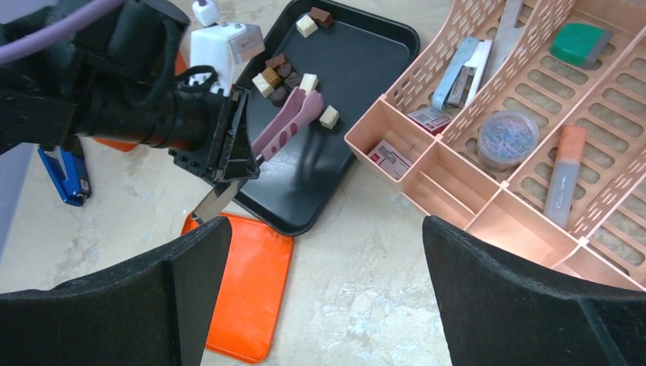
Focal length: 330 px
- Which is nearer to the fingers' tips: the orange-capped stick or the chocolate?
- The orange-capped stick.
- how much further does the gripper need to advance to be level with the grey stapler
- 29 cm.
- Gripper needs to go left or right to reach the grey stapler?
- Right.
